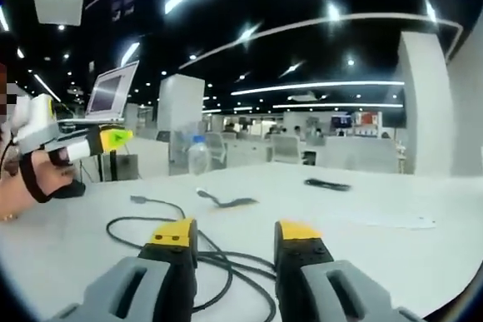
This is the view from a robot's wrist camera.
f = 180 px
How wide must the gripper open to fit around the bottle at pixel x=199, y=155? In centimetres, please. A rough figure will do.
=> Approximately 6 centimetres
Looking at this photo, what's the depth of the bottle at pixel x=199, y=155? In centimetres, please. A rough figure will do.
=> Approximately 43 centimetres
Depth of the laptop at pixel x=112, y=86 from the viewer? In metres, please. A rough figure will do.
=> Approximately 0.59 metres
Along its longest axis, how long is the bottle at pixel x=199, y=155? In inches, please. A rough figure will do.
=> Approximately 4 inches
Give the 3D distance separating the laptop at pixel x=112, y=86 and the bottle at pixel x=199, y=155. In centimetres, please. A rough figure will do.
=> Approximately 55 centimetres
